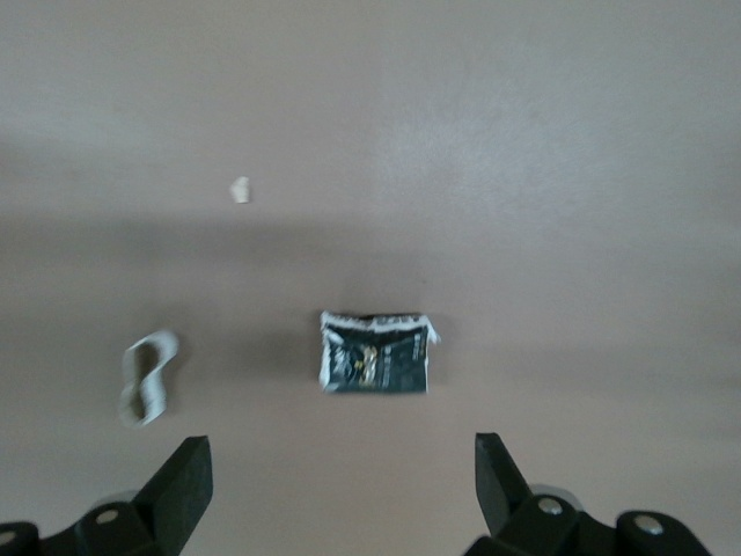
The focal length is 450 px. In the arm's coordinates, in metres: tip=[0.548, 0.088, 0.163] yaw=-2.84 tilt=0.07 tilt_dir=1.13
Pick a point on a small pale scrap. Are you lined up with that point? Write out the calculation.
Small pale scrap: pixel (240, 188)
Where the gripper would land: (367, 324)
Gap right in the picture ~ -0.088 m
Gap up in the picture ~ 0.098 m
Picture right, in the arm's axes = (cos(yaw), sin(yaw)) = (cos(-2.84), sin(-2.84)) = (-0.955, -0.297)
Picture up, in the arm's axes = (-sin(yaw), cos(yaw)) = (0.297, -0.955)
Move = gap right * picture right + gap up * picture up = -0.088 * (-0.955, -0.297) + 0.098 * (0.297, -0.955) = (0.113, -0.067) m
Goal = tip + move = (0.548, 0.088) + (0.113, -0.067) = (0.661, 0.021) m
Length of the move = sqrt(0.113**2 + (-0.067)**2) = 0.131 m
Lined up (within 0.02 m)? 0.131 >= 0.02, so no
